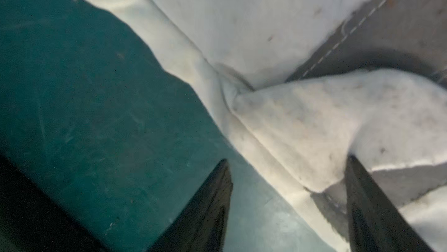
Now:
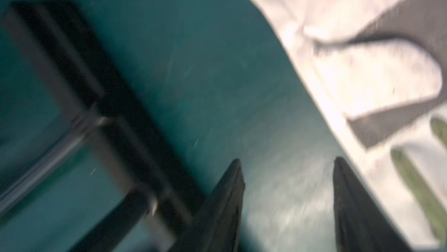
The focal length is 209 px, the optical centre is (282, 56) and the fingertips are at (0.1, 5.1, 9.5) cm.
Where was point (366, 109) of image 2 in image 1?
[339, 177]
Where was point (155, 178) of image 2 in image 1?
out of view
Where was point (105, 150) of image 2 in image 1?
out of view
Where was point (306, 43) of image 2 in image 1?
[221, 83]
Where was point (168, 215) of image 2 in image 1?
out of view
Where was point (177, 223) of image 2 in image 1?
out of view
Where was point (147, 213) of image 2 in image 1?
out of view
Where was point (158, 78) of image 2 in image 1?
[34, 147]
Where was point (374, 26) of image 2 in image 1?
[339, 39]
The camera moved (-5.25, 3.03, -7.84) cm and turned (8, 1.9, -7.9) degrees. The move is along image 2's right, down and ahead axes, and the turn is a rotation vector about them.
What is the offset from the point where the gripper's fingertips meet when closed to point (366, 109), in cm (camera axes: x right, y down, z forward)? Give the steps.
Match in image 1: (339, 177)
Lens distortion: small
Without the rotation = (339, 177) rotated by (-8, -1.9, 7.9) degrees = (316, 226)
Parallax in y = 226 - 109 = 117 px
Pixels from centre = 226 - 56 = 170 px
Depth = (focal length * move down - pixels from centre * move ahead) / parallax = (209 * 3.03 - 170 * (-7.84)) / 117 = (633.27 - (-1332.8)) / 117 = 1966.07 / 117 = 16.8 cm
Right of the camera ~ 6.7 cm
Down from the camera ~ 4.0 cm
From the fingertips = (right, down, depth) - fingertips = (6.7, 4.0, 16.8) - (0.1, 5.1, 9.5) = (6.6, -1.1, 7.3) cm
Is that point where the fingertips would close? no
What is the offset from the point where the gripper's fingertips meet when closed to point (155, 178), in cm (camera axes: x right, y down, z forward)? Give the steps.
Match in image 1: out of view, so can't triangulate
Depth by eye ~ 18.0 cm
Right of the camera ~ -11.1 cm
Down from the camera ~ 9.9 cm
From the fingertips = (right, down, depth) - fingertips = (-11.1, 9.9, 18.0) - (0.1, 5.1, 9.5) = (-11.2, 4.8, 8.5) cm
Is that point where the fingertips would close? no
